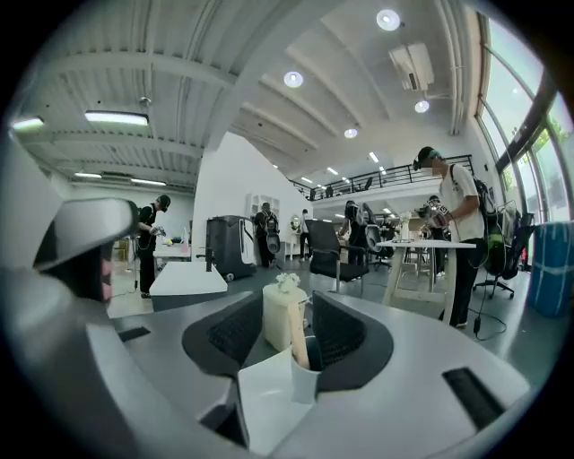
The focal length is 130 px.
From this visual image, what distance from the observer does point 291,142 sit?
6.162m

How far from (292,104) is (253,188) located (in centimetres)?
369.7

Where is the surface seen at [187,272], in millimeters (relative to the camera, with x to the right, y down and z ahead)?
(-709, 333, 815)

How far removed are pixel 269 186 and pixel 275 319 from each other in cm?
375.9

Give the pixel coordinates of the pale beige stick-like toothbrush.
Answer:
(293, 337)

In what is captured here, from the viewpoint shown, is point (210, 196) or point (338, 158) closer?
point (210, 196)

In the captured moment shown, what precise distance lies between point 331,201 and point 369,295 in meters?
4.922

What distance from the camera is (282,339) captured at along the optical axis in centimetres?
71.2

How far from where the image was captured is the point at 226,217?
77.61 inches

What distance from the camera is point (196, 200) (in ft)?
6.939

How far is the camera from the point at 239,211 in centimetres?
320.6

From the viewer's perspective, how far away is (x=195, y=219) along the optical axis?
2091 mm

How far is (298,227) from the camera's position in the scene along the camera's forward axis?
4435 mm

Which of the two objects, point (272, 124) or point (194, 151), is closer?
point (194, 151)

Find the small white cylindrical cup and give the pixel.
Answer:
(305,381)

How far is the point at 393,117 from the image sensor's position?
11.602ft

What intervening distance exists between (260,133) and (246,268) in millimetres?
6076

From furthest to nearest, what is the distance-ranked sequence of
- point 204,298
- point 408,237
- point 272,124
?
point 272,124 → point 408,237 → point 204,298

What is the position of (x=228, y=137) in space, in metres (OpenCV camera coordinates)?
(-1.478, -2.247, 2.896)
